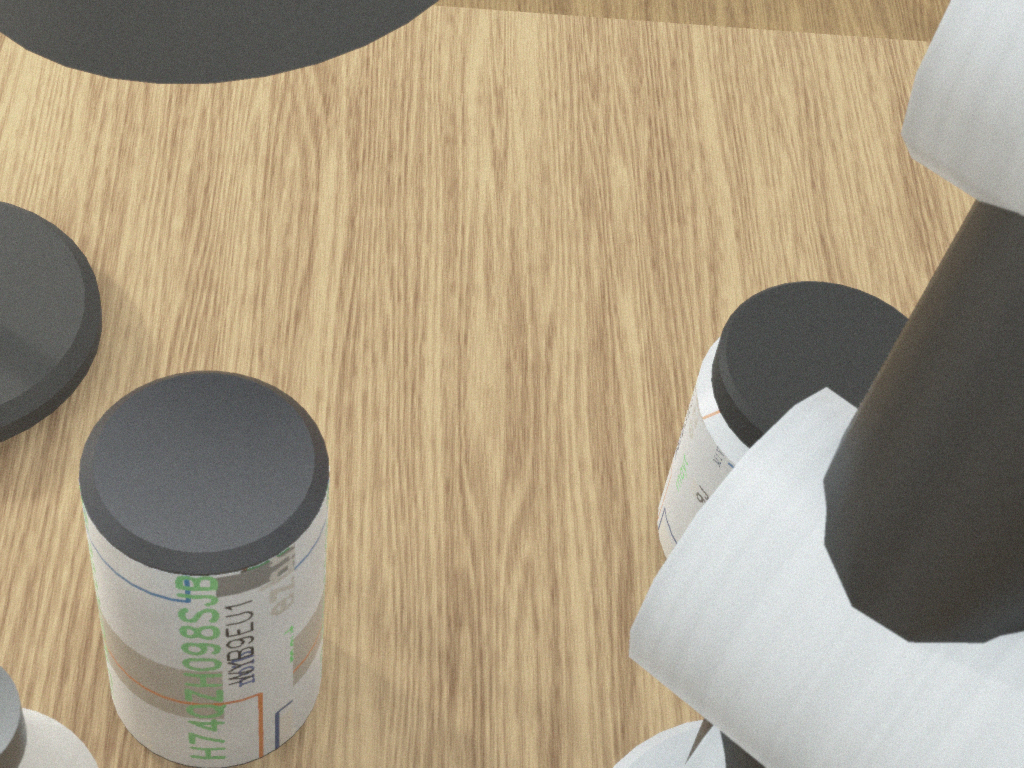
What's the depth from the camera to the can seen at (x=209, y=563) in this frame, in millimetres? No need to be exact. 460 mm.
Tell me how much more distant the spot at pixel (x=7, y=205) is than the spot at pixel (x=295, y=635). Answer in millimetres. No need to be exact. 151 mm.
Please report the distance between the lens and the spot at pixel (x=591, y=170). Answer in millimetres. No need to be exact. 728 mm.
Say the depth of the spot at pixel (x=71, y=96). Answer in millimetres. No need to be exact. 723 mm.
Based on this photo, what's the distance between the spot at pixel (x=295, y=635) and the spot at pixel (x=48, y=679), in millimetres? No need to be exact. 104 mm.
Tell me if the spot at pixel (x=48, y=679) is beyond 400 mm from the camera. Yes.
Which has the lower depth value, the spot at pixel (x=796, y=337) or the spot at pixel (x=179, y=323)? The spot at pixel (x=796, y=337).
